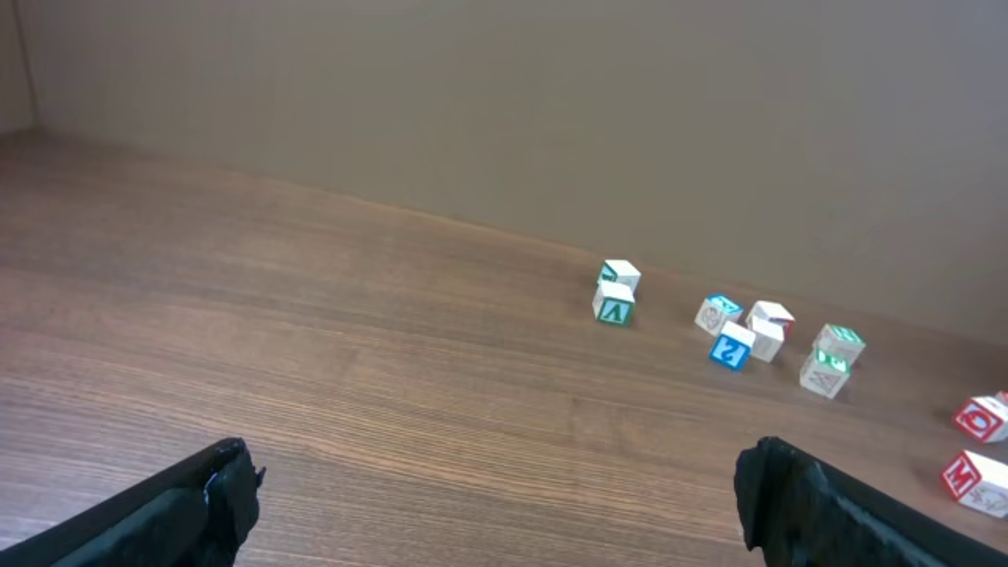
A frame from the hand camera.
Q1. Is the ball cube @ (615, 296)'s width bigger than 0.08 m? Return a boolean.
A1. False

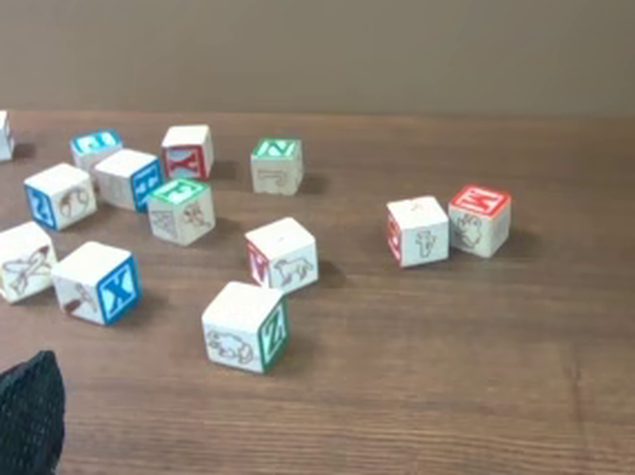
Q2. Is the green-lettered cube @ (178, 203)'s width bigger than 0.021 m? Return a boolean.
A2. True

